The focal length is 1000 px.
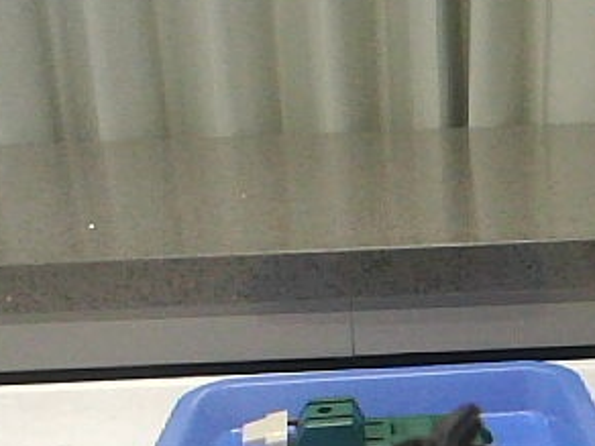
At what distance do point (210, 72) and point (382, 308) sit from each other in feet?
2.107

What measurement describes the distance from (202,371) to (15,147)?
2.222ft

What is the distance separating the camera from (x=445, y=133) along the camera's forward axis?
1252 mm

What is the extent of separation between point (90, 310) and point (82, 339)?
1.01 inches

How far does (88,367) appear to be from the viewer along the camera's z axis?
79.3 cm

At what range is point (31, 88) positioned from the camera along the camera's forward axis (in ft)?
4.480

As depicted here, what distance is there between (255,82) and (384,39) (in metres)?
0.176

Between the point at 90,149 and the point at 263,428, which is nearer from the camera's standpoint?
the point at 263,428

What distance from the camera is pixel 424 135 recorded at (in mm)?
1246

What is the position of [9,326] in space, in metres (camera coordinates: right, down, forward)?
(-0.215, 0.079, 0.788)

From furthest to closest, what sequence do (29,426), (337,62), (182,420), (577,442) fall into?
(337,62) → (29,426) → (182,420) → (577,442)

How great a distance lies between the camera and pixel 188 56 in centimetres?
133.6

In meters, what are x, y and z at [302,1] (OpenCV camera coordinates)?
(0.008, -0.279, 1.292)

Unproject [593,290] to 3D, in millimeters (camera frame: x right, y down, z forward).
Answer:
(222, 50, 728)

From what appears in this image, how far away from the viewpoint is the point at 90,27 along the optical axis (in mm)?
1311

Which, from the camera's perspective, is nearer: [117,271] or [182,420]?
[182,420]

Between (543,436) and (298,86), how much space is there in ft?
2.625

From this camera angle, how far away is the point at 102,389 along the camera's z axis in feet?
2.503

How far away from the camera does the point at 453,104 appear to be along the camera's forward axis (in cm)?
131.1

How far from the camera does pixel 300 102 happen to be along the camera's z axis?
4.387ft

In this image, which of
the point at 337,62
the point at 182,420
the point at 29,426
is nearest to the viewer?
the point at 182,420

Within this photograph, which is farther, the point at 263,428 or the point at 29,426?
the point at 29,426

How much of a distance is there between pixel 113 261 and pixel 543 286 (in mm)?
320
